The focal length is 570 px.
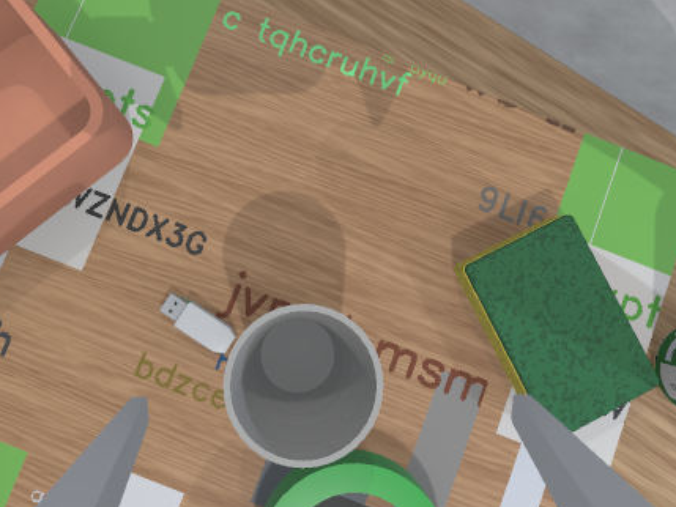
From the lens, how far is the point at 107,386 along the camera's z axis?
1.085 feet

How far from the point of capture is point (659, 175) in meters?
0.37

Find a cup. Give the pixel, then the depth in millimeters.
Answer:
[303, 386], 339 millimeters

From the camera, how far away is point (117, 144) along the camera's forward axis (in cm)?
30.9

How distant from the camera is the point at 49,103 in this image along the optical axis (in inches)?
12.88

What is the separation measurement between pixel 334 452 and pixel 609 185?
0.24 metres

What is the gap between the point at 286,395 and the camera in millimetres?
329

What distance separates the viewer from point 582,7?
2.318ft

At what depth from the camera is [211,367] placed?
1.107ft

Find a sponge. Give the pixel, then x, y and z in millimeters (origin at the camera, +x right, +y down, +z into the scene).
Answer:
(557,323), at (122, 39, 331)

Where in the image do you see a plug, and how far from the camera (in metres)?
(199, 323), 0.327 metres

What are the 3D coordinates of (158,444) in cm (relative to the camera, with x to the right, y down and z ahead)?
(-10.5, 11.1, 33.3)

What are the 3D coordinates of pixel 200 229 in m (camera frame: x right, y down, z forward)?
(-0.083, -0.015, 0.338)

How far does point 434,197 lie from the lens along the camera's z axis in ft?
1.16
